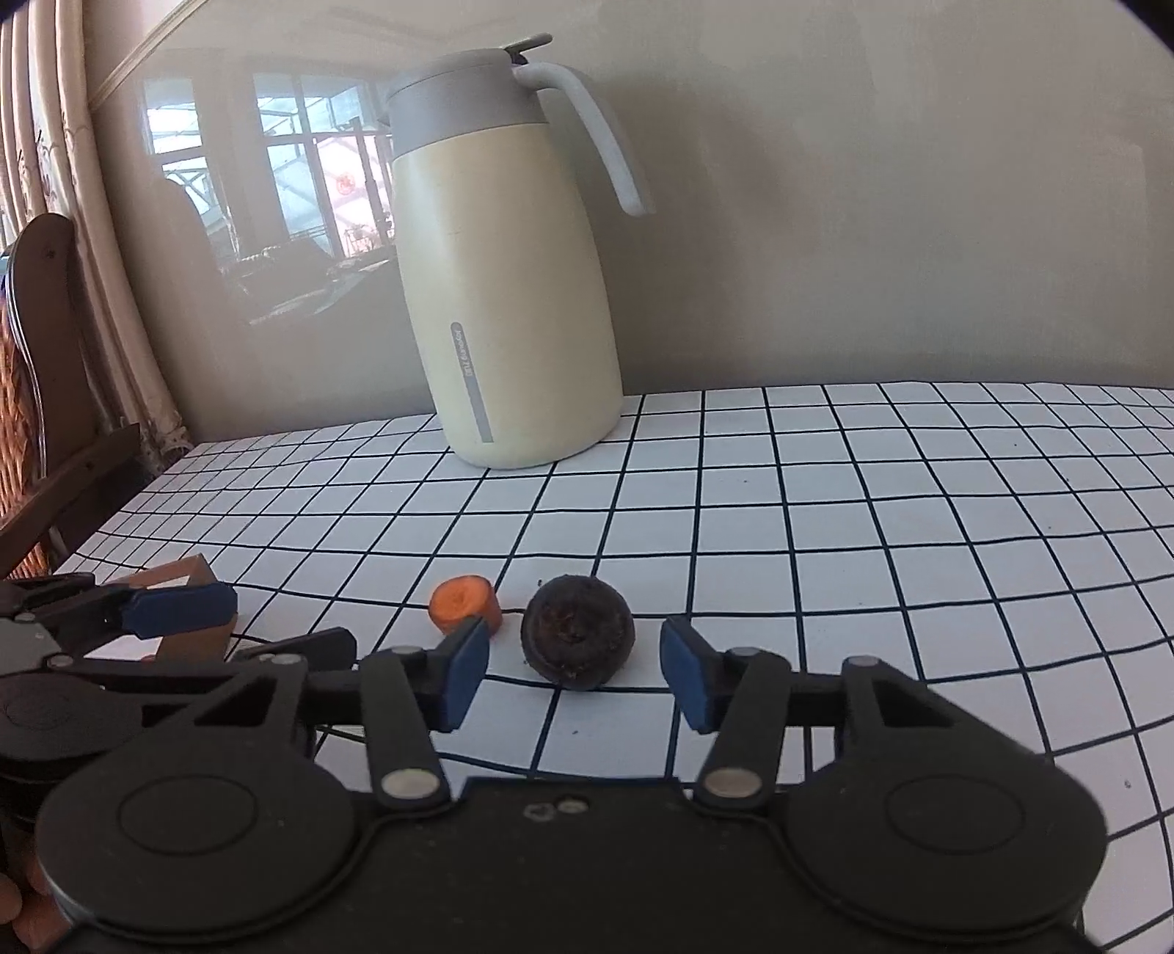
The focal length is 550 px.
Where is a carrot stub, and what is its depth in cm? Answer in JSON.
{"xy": [458, 597], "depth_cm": 22.4}
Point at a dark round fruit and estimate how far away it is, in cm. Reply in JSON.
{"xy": [577, 624], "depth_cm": 19.5}
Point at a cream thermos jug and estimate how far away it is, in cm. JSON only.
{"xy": [499, 263], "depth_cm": 28.8}
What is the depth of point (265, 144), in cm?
39.3
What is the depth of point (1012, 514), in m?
0.220
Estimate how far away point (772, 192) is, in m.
0.341
